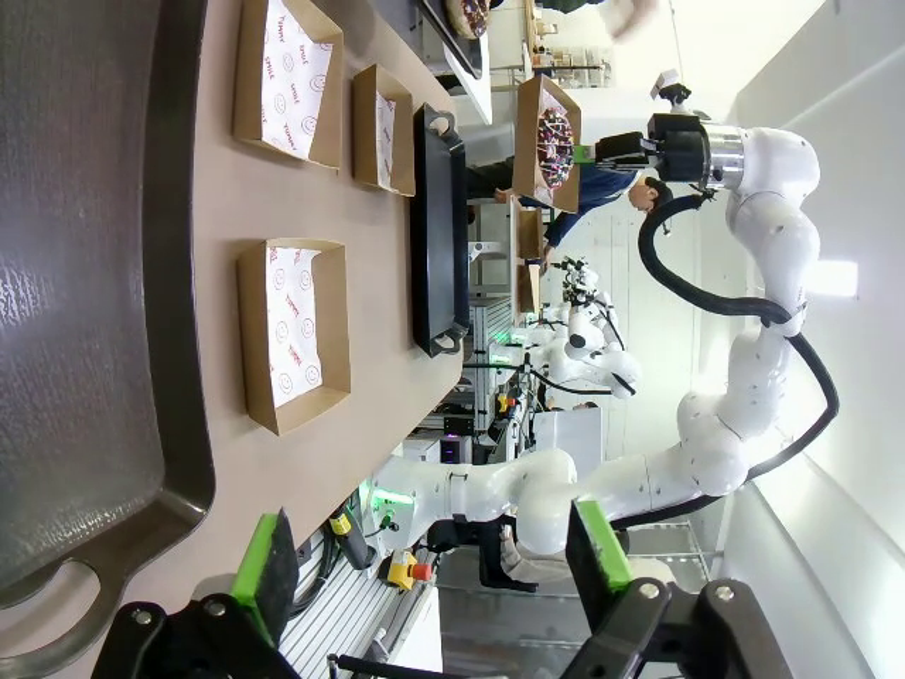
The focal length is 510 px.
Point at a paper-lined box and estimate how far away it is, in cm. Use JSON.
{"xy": [293, 311], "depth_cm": 43.2}
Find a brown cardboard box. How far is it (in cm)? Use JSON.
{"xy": [526, 173], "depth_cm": 52.7}
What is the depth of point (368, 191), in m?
0.619
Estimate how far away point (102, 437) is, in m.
0.232
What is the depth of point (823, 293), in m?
2.343
